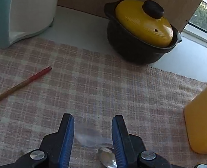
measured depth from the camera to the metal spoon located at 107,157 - 10.8 in.
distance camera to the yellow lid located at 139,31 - 13.8 in.
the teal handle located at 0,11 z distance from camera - 8.8 in.
